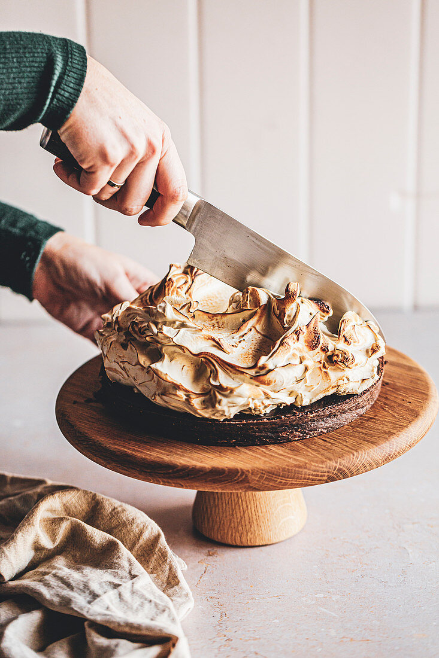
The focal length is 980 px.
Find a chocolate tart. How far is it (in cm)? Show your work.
Pixel: (238, 423)
Edge pixels: (110, 412), (369, 408)
Span in pixels = sqrt((369 - 110)^2 + (412 - 408)^2) = 259 px
Physical span ≈ 19.6 cm
Depth = focal length * physical span / span in pixels = 980 * 19.6 / 259 = 74.2 cm
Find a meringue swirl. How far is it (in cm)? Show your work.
Pixel: (234, 347)
Edge pixels: (97, 337), (378, 357)
Span in pixels = sqrt((378 - 97)^2 + (357 - 337)^2) = 282 px
Physical span ≈ 21.7 cm
Depth = focal length * physical span / span in pixels = 980 * 21.7 / 282 = 75.4 cm
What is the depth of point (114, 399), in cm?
77.5
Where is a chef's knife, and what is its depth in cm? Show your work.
Pixel: (242, 250)
Edge pixels: (39, 142), (382, 334)
Span in pixels = sqrt((382 - 39)^2 + (334 - 142)^2) = 393 px
Physical span ≈ 32.5 cm
Depth = focal length * physical span / span in pixels = 980 * 32.5 / 393 = 81.0 cm
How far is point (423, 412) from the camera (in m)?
0.769
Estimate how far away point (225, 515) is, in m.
0.804
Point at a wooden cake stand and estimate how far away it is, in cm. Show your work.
Pixel: (251, 471)
Edge pixels: (82, 453), (420, 439)
Span in pixels = sqrt((420 - 82)^2 + (453 - 439)^2) = 338 px
Physical span ≈ 25.6 cm
Depth = focal length * physical span / span in pixels = 980 * 25.6 / 338 = 74.2 cm
